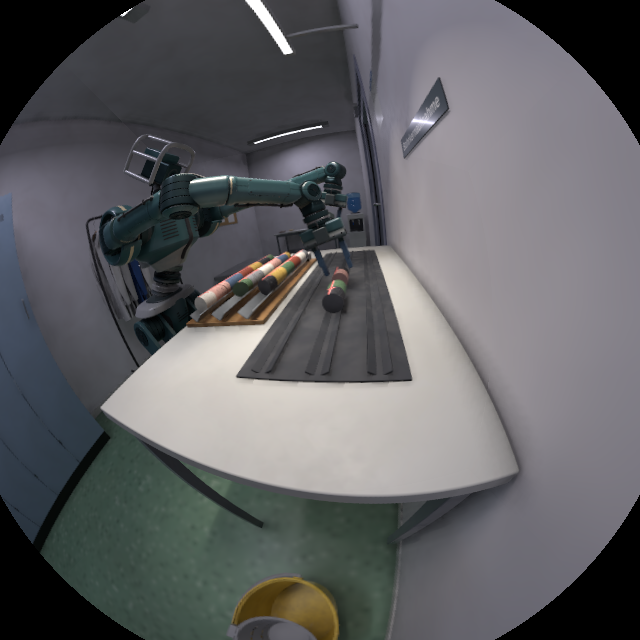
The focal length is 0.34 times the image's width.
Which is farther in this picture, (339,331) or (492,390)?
(339,331)

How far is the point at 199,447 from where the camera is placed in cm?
18.9

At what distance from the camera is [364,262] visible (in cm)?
76.2

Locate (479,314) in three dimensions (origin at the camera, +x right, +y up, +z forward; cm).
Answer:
(20.5, 0.7, 23.1)

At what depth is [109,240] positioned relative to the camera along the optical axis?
350 mm

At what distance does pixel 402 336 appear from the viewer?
1.095 feet

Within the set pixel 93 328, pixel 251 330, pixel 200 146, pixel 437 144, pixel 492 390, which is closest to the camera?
pixel 492 390

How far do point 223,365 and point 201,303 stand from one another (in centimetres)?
24.2

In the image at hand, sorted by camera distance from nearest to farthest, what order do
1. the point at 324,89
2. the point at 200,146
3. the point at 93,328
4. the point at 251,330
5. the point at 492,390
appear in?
the point at 492,390
the point at 251,330
the point at 93,328
the point at 324,89
the point at 200,146

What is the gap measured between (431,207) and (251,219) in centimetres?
460.4

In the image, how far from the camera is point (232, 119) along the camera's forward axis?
2.046 metres

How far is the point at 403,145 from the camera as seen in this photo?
437 mm

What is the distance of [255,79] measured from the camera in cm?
124.8

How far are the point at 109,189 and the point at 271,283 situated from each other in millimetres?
2411

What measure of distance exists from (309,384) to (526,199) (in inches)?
12.14

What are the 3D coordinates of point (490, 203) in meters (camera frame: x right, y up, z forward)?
(0.185, 0.127, 0.164)

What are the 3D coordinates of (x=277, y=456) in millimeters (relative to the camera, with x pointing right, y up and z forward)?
(-41, -131, 180)

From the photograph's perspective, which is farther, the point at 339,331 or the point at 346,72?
the point at 346,72

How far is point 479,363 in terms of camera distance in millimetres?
230

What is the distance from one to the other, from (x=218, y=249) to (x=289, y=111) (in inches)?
97.96

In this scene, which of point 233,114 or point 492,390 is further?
point 233,114

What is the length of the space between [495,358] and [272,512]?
0.991 meters

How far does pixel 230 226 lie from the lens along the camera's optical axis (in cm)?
347.1
